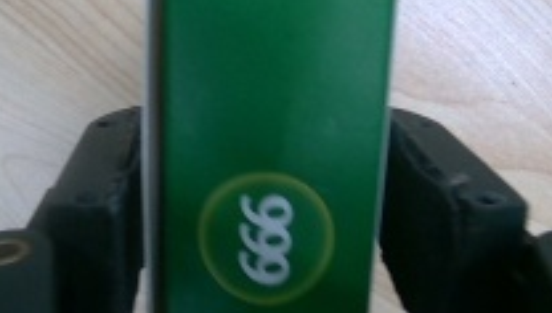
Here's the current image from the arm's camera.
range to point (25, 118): 204 millimetres
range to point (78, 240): 71 millimetres
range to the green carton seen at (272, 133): 76 millimetres
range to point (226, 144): 76 millimetres
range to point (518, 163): 222 millimetres
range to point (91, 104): 204 millimetres
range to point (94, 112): 205 millimetres
